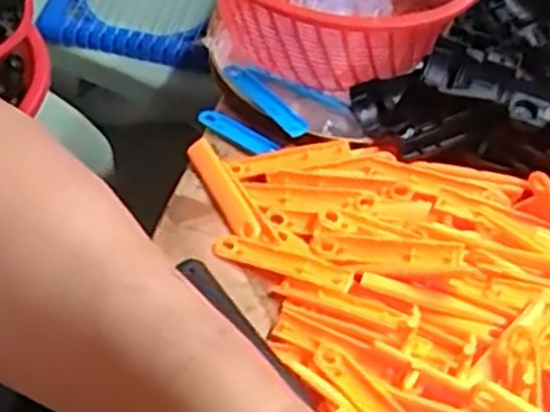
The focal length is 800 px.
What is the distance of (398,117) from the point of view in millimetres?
487

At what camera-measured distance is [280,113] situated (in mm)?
492

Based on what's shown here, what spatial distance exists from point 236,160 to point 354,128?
0.08 m

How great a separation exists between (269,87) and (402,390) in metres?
0.22

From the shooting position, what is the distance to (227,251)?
17.05 inches

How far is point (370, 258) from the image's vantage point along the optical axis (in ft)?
1.39

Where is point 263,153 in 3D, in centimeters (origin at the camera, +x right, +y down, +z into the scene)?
(-0.7, -3.2, 48.2)

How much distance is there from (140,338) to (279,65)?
28.3 cm

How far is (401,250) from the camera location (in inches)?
16.62

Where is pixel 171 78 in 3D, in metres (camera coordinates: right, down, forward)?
(-0.125, -0.155, 0.963)

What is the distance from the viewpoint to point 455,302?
0.40 metres

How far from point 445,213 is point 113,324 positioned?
0.24 meters

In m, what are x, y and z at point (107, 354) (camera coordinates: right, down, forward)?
(-0.056, 0.049, 0.264)

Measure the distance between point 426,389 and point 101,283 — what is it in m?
0.17

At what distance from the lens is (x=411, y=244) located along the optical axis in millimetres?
424

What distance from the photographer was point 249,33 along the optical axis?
19.68 inches

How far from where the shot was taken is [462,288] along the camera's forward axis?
0.40 m

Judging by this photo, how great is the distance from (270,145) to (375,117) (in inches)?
2.82
